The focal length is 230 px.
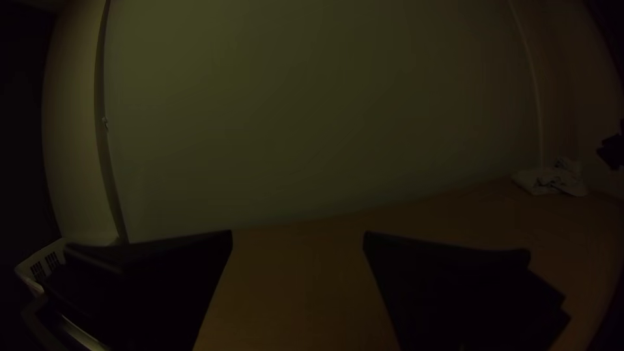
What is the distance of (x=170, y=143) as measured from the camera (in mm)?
514

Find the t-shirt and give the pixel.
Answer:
[553, 179]

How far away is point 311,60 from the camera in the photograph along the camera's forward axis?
0.52 m

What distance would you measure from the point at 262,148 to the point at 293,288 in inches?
14.13

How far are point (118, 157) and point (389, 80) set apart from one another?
32.53 inches

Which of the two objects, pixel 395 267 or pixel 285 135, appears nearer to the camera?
pixel 395 267

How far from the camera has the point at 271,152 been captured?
55.7cm

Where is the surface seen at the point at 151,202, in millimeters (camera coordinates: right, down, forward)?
(-475, 79, 543)

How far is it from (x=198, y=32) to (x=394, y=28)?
0.54 m

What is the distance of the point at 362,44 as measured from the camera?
20.38 inches

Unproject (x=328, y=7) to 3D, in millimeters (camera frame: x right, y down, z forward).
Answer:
(52, -452, 480)

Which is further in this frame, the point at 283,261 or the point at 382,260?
the point at 283,261

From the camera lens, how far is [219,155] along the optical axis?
21.26 inches

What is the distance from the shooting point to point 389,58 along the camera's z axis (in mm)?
534

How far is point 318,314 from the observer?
234 millimetres

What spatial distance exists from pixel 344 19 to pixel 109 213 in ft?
3.10

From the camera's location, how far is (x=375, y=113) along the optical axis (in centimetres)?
56.6

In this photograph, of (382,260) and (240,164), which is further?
(240,164)
